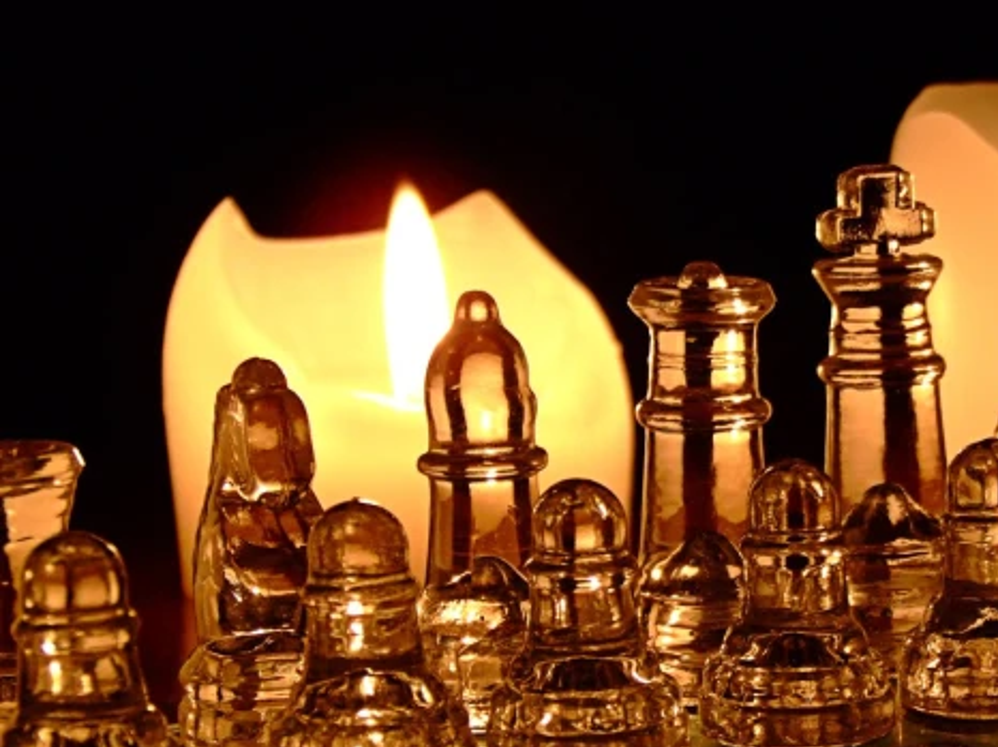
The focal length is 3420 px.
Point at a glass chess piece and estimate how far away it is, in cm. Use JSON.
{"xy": [697, 459], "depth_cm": 40.6}
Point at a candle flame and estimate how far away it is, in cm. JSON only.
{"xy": [412, 296], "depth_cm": 52.3}
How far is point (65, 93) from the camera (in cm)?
48.4
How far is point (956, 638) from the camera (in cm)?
37.6
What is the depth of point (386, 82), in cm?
51.5
